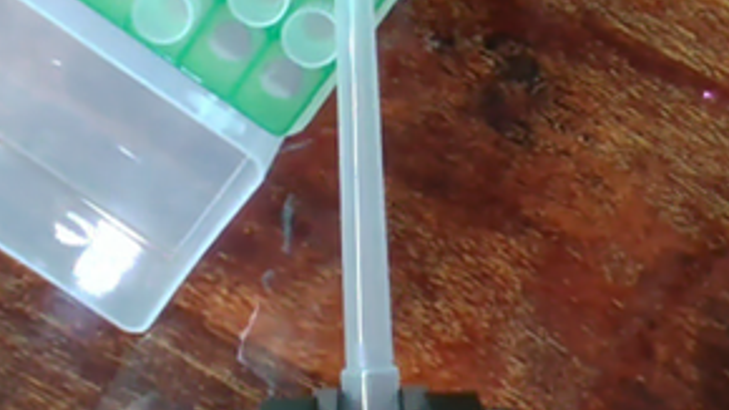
I want to know how far the point at (443, 101) is from the point at (478, 353). Answer in inches.

about 4.2 inches

Say how far the point at (674, 247) is from the point at (622, 363). Answer in inches.

about 2.1 inches

Distance from camera: which is greater, the point at (152, 257) or the point at (622, 363)?

the point at (622, 363)

